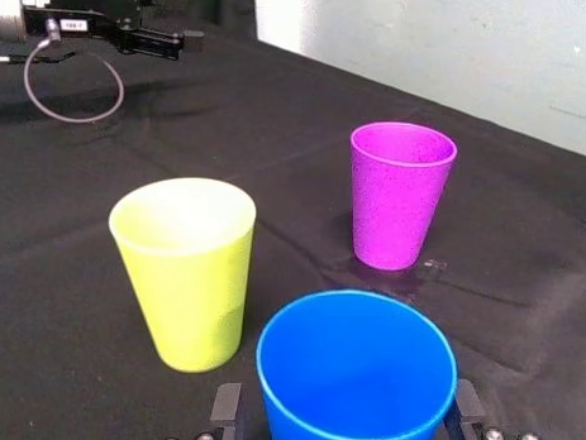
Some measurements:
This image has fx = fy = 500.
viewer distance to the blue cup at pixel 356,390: 7.5 in.
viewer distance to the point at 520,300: 11.9 in.
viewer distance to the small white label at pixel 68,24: 17.6 in.
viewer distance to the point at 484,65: 32.6 in.
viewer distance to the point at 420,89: 37.1 in.
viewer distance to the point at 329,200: 15.8 in.
